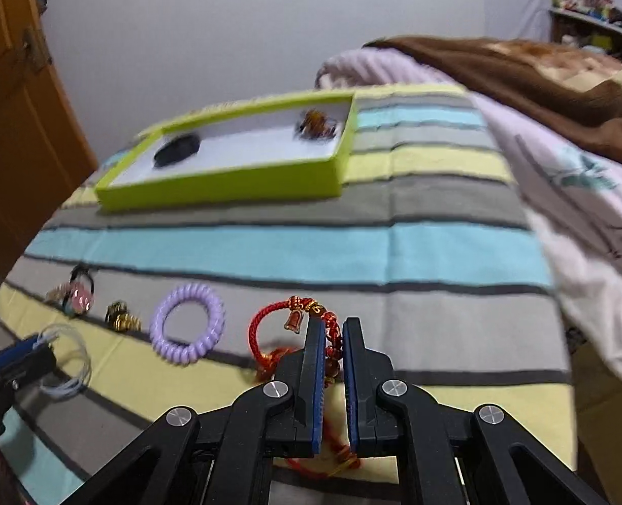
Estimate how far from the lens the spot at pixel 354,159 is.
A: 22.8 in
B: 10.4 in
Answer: B
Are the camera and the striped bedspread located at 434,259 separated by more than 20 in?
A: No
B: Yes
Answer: A
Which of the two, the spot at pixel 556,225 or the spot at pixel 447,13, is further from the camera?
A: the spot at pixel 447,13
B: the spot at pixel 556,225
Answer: A
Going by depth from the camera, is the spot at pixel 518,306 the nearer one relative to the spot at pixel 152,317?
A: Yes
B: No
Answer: A
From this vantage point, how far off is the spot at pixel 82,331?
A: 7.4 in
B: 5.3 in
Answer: A
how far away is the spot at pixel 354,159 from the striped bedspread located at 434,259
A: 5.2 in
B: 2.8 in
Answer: A
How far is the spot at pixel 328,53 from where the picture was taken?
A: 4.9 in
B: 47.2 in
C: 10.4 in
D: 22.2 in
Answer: B
